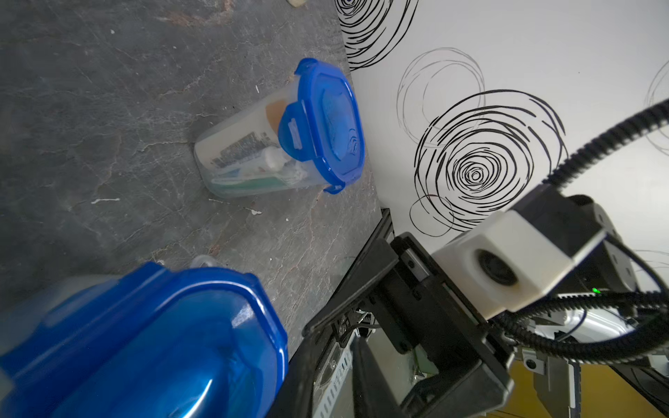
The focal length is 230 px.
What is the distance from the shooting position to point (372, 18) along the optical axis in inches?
21.65

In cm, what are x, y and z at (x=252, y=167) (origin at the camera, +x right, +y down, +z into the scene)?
(-6.5, -3.4, 19.1)

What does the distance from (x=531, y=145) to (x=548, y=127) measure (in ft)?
0.132

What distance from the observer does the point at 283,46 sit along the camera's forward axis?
1.170 ft

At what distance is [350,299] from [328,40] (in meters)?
0.500

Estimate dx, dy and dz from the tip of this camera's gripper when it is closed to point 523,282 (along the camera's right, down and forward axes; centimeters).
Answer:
(7.8, -2.3, 0.0)

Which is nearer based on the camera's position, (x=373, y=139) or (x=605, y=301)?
(x=605, y=301)

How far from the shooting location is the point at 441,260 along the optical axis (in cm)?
16.7

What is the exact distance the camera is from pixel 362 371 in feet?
0.232

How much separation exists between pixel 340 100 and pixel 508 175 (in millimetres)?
547

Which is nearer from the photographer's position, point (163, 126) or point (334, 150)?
point (334, 150)

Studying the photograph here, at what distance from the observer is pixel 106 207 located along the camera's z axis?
16.8 centimetres

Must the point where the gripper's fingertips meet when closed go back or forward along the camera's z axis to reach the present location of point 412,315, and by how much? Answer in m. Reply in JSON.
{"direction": "forward", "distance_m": 0.082}

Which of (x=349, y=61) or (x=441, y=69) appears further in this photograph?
(x=349, y=61)

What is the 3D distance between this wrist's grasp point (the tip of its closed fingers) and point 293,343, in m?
0.258

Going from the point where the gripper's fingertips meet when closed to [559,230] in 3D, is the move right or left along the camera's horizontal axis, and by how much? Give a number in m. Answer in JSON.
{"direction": "right", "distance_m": 0.095}

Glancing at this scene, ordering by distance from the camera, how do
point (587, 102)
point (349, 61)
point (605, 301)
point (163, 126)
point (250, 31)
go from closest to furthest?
point (605, 301) < point (163, 126) < point (250, 31) < point (587, 102) < point (349, 61)

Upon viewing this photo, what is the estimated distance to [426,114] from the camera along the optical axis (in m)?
0.571

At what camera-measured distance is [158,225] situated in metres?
0.195

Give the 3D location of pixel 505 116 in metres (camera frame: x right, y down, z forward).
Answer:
(0.377, -0.193, 0.506)

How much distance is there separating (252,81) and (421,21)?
17.13 inches

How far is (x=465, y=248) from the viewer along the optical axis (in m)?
0.114

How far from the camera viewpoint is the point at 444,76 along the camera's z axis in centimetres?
52.8

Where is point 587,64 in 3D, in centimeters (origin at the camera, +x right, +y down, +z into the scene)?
(46.9, -25.3, 42.8)

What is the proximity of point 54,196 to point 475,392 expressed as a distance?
0.275 meters

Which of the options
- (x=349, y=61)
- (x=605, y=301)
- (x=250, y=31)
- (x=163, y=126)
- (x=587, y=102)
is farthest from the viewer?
(x=349, y=61)

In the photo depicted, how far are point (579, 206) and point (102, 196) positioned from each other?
0.289 meters
